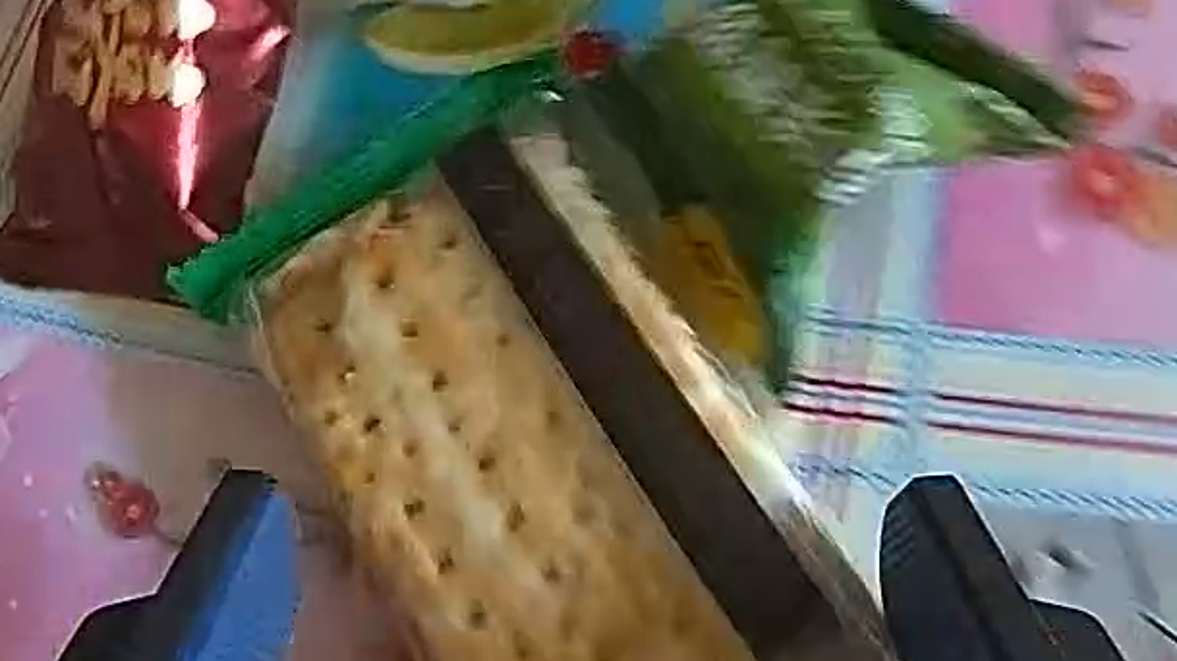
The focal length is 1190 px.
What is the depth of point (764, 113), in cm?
13.5
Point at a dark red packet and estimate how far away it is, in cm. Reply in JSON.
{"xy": [169, 87], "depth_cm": 15.7}
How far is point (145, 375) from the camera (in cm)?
16.6
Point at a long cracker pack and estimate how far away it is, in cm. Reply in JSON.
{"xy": [524, 553], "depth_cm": 12.6}
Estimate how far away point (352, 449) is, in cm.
13.7
